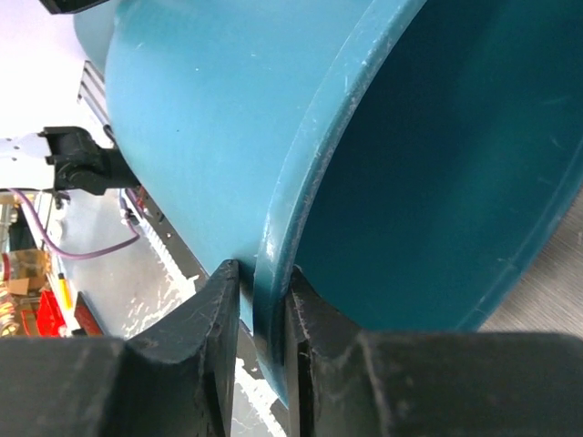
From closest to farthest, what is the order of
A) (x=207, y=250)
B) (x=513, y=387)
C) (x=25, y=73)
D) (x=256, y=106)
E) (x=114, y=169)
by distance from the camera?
(x=513, y=387) < (x=256, y=106) < (x=207, y=250) < (x=114, y=169) < (x=25, y=73)

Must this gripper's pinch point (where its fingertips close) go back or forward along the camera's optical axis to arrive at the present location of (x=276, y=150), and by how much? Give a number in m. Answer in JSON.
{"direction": "back", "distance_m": 0.033}

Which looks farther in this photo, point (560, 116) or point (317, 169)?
point (560, 116)

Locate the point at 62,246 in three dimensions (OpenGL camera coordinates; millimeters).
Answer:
(-561, -68, -928)

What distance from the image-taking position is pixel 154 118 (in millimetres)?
170

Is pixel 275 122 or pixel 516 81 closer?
pixel 275 122

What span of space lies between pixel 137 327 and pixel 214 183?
0.63 meters

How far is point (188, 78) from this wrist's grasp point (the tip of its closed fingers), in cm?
7.9

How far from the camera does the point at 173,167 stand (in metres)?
0.16

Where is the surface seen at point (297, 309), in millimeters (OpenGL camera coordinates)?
(1, -23, -98)

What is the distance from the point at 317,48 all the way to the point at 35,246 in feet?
4.53

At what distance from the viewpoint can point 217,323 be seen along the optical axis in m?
0.09

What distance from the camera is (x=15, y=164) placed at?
47.2 centimetres

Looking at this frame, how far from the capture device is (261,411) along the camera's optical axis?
473 mm

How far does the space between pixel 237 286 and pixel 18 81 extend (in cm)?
82.3

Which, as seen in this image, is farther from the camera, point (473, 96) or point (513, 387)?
point (473, 96)

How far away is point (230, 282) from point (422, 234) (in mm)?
178

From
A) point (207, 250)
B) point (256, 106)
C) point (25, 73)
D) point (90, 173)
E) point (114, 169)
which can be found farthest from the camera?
point (25, 73)

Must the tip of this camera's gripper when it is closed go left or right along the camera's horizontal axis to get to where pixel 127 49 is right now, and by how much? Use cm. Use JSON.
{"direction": "left", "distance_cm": 7.0}

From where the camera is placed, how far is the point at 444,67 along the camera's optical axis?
0.24 m

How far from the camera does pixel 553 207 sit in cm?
25.5

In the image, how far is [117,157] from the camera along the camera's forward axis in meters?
0.59

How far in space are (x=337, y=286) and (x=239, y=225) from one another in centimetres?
12.2

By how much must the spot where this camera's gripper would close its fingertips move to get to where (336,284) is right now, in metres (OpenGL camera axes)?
(0.038, -0.020, -0.089)

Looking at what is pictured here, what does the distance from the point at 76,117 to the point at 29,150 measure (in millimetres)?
374

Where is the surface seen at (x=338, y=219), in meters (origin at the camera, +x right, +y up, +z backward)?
(0.030, -0.001, -0.258)

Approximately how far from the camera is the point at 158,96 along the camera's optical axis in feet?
0.54
